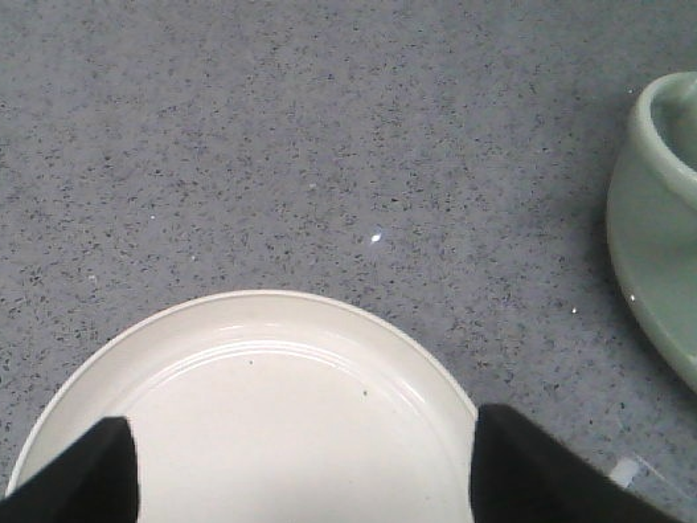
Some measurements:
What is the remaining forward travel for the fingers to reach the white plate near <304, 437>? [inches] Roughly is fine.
6 in
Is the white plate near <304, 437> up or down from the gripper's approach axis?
down
